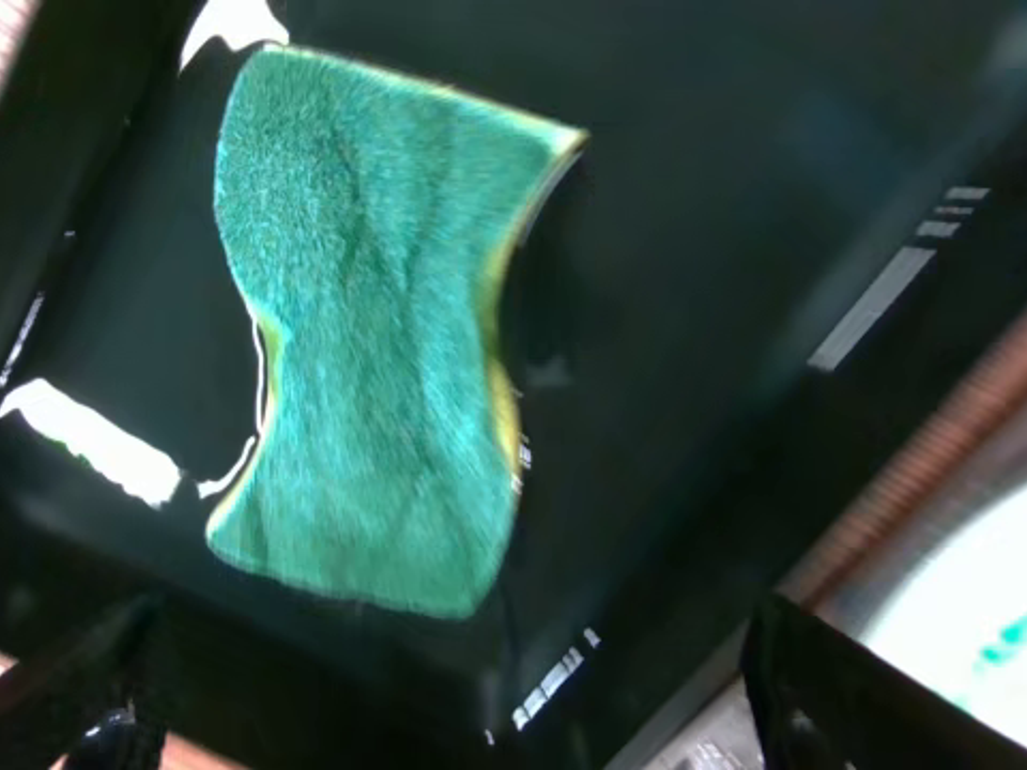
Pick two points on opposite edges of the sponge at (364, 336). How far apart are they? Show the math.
Actual size ≈ 11.3 cm
Edge pixels: (318, 593), (412, 77)
Size in pixels = √((412 − 318)² + (593 − 77)²) = 524 px
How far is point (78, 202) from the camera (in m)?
0.159
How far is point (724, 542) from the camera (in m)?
0.177
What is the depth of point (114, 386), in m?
0.177
